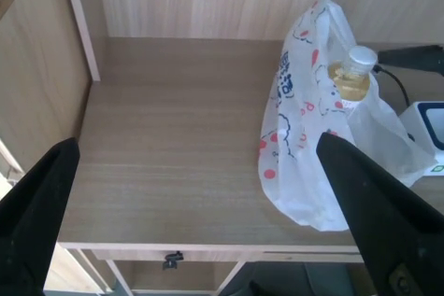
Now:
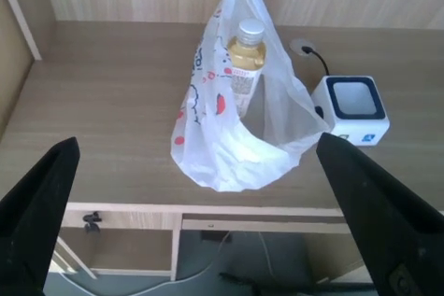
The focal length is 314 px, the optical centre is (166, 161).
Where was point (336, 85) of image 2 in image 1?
[428, 111]
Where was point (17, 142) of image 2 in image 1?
[90, 175]
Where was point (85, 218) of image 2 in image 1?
[167, 257]
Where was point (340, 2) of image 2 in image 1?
[412, 17]
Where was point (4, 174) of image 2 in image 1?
[82, 212]
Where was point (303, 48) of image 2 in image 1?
hidden
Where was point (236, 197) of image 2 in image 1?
[336, 236]
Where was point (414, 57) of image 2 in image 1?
out of view
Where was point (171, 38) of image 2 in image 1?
[232, 56]
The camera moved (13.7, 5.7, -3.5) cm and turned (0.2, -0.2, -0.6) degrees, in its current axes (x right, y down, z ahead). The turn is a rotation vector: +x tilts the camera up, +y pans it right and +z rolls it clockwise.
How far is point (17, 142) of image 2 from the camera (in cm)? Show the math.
In image 1: (90, 175)
Lens distortion: small
Without the rotation = (90, 175) rotated by (-0.2, 0.2, 0.6) degrees = (91, 175)
Shift in x = 91 − 17 = 74 px
Pixels from centre = 91 − 166 = -75 px
Depth = (focal length × move right − pixels from centre × move ahead) ÷ shift = (314 × 13.7 − (-75) × (-3.5)) ÷ 74 = (4301.8 − 262.5) ÷ 74 = 4039.3 ÷ 74 = 54.6 cm
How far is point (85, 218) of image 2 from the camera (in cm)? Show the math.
In image 1: (167, 257)
Lens distortion: small
Without the rotation = (167, 257) rotated by (-0.2, 0.2, 0.6) degrees = (167, 258)
Shift in x = 167 − 85 = 82 px
Pixels from centre = 167 − 166 = 1 px
Depth = (focal length × move right − pixels from centre × move ahead) ÷ shift = (314 × 13.7 − 1 × (-3.5)) ÷ 82 = (4301.8 − (-3.5)) ÷ 82 = 4305.3 ÷ 82 = 52.5 cm
